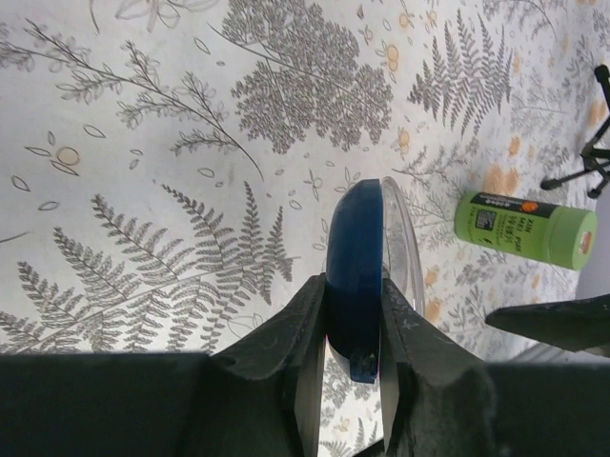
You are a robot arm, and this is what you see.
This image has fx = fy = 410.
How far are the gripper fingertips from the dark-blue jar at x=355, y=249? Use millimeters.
32 millimeters
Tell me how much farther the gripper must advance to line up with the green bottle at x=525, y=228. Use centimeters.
13.8 centimeters
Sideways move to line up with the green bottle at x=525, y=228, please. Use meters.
0.141 meters right
